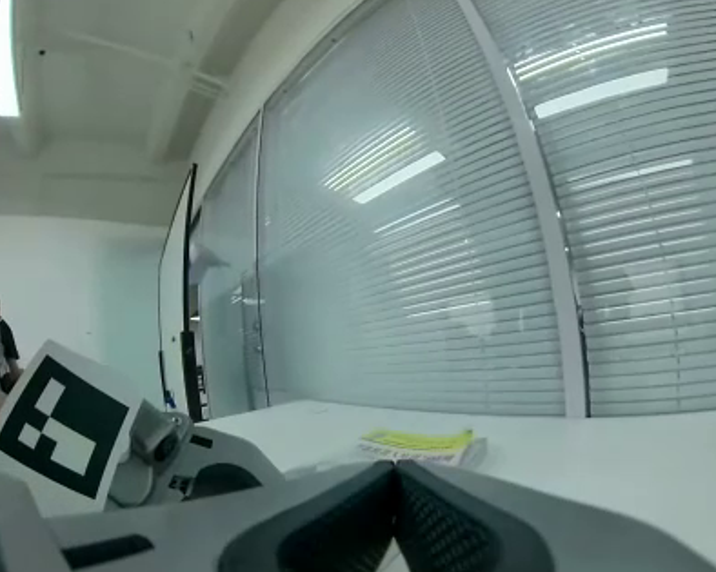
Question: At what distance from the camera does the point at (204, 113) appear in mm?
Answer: 2339

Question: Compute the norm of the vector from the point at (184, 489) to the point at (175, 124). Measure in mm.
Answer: 3212

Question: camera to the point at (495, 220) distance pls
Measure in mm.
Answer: 485

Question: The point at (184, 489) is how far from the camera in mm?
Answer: 124

